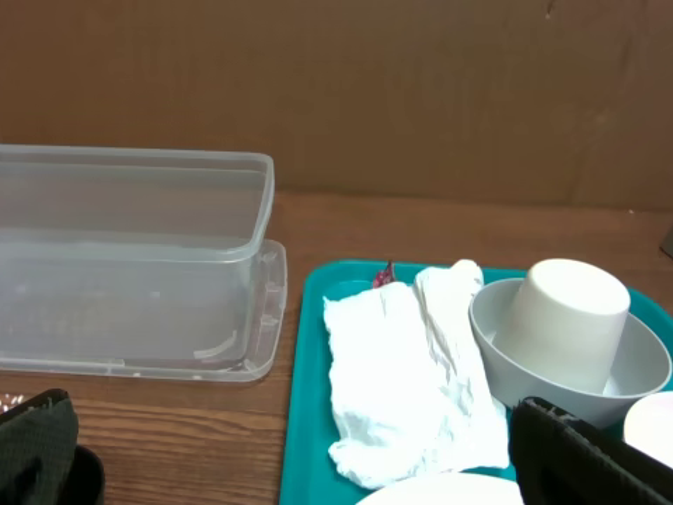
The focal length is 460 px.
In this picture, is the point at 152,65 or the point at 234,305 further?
the point at 152,65

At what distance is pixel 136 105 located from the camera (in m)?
0.56

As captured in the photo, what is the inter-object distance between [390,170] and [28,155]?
410 mm

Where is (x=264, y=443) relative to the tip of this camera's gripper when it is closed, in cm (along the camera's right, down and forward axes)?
(-3.5, 8.3, 18.0)

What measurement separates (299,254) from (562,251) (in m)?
0.29

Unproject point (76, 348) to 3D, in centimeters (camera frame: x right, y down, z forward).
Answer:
(-18.8, 6.9, 31.2)

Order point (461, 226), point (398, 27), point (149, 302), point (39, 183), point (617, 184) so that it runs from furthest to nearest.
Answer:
point (617, 184) → point (461, 226) → point (398, 27) → point (39, 183) → point (149, 302)

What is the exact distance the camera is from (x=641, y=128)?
58.1cm

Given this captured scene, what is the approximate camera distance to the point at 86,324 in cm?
30.1

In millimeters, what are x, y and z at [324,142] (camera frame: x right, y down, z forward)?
(-17, -140, 582)

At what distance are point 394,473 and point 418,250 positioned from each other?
10.89 inches

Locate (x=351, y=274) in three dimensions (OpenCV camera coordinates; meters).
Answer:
(0.013, 0.020, 0.428)

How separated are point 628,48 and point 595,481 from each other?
0.60 meters

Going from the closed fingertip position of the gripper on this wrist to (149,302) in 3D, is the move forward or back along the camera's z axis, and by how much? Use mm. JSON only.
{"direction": "forward", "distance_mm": 192}

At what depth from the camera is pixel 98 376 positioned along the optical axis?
30.5 centimetres

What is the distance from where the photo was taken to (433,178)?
2.002 ft

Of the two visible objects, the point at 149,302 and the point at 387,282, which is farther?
the point at 387,282

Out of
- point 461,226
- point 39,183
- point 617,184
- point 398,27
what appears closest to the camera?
point 39,183

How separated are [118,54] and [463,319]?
494mm

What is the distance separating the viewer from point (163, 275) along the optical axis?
10.70 inches

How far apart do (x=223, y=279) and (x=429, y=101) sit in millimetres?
387

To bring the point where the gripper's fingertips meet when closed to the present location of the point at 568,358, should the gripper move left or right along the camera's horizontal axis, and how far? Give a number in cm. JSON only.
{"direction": "right", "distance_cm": 14.6}

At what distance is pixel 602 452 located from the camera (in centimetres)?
7.3

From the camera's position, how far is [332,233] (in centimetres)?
51.5

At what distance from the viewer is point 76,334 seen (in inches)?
12.05

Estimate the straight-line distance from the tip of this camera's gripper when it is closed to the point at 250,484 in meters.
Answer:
0.19

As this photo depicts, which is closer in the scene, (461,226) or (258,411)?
(258,411)
